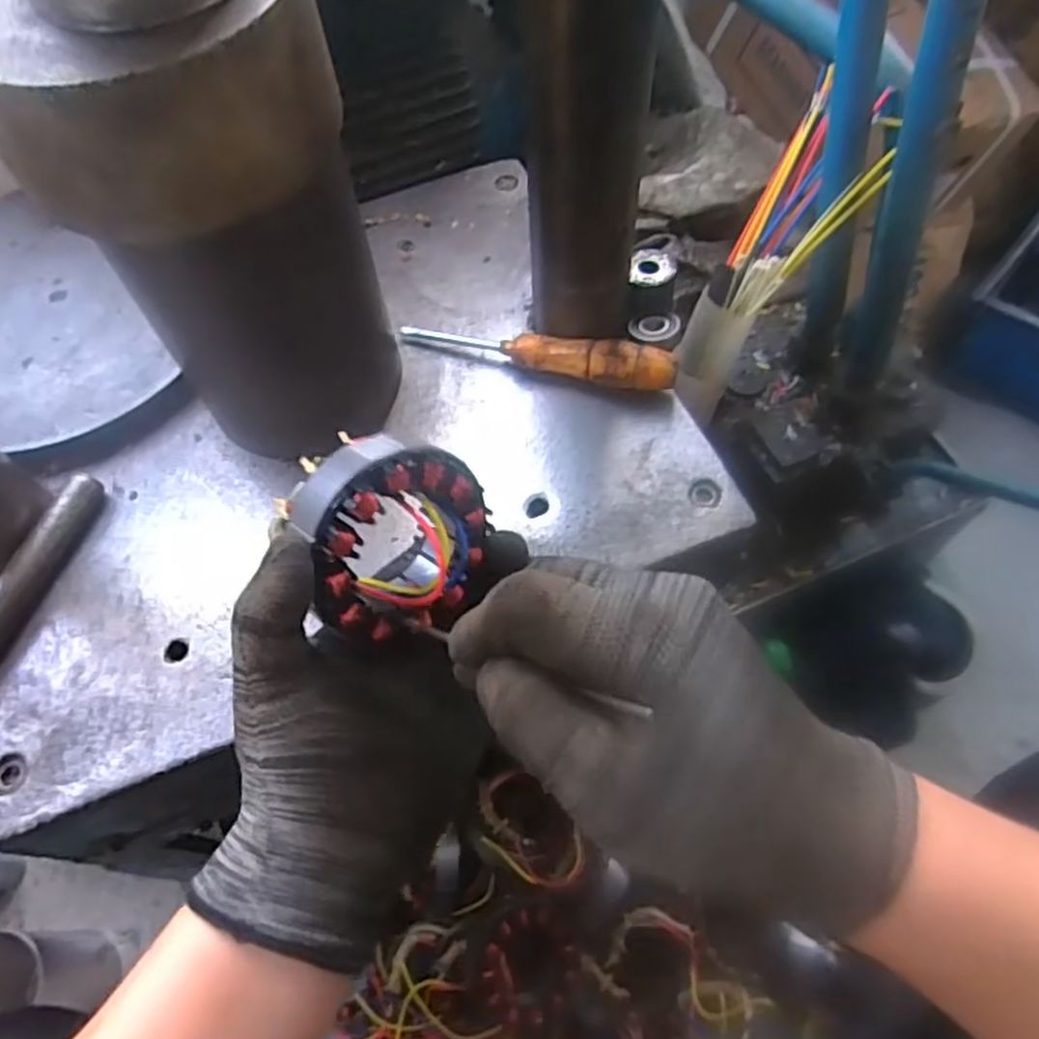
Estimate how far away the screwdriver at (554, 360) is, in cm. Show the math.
Opposite edges: (402, 328), (676, 374)
Real size across the line of sight ≈ 18.8 cm
Apparent size = √((676 − 402)² + (374 − 328)²) = 278 px
Focal length ≈ 740 px
Depth = focal length × real size ÷ apparent size = 740 × 18.8 ÷ 278 = 50.0 cm
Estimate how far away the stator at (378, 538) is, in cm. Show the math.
Opposite edges: (287, 522), (489, 522)
Real size across the line of sight ≈ 8.4 cm
Apparent size = 489 − 287 = 202 px
Depth = focal length × real size ÷ apparent size = 740 × 8.4 ÷ 202 = 30.8 cm
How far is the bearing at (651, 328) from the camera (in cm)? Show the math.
Opposite edges: (628, 333), (681, 325)
Real size across the line of sight ≈ 3.6 cm
Apparent size = √((681 − 628)² + (333 − 325)²) = 54 px
Depth = focal length × real size ÷ apparent size = 740 × 3.6 ÷ 54 = 49.3 cm
